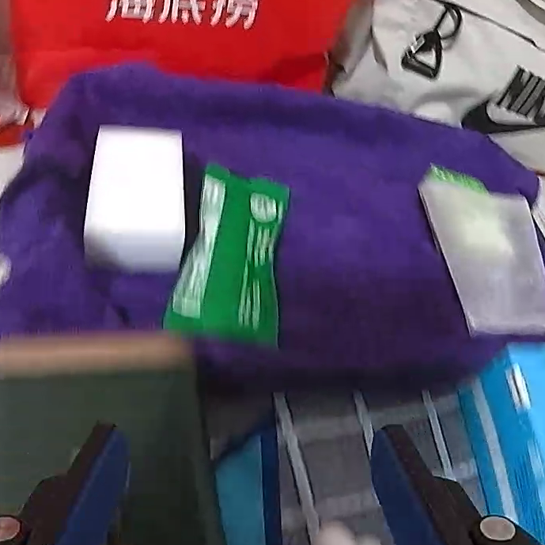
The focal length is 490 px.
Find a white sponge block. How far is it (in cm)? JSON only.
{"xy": [136, 207], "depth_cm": 23.2}
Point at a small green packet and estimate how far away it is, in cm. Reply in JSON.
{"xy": [224, 293], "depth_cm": 24.4}
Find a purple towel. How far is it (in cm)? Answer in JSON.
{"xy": [369, 304], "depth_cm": 27.3}
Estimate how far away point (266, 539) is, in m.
0.200
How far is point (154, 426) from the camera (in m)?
0.156
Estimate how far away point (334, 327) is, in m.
0.257
